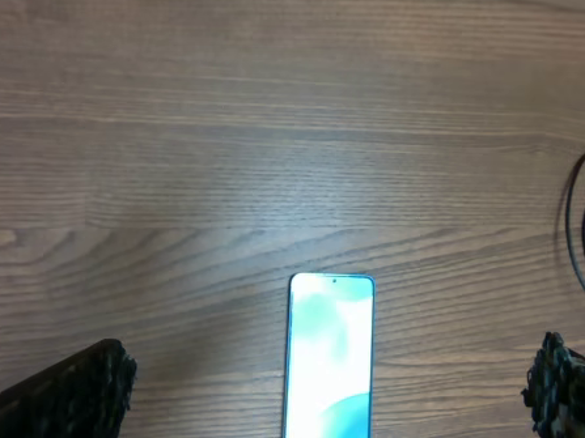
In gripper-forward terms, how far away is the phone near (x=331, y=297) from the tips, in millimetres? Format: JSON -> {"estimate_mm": 230}
